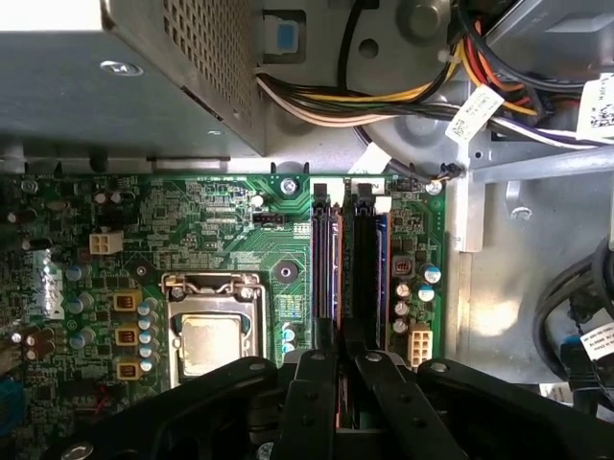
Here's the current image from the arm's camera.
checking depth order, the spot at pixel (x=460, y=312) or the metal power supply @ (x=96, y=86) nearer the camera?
The metal power supply @ (x=96, y=86) is closer to the camera.
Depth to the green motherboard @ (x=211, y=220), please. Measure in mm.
I'd say 193 millimetres.
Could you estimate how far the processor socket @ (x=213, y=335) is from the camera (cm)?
Roughly 19.4 centimetres from the viewpoint.
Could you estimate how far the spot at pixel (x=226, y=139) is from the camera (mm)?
About 139 millimetres.
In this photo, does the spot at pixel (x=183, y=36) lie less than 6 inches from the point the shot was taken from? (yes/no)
Yes.
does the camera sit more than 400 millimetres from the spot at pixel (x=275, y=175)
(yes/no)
No.
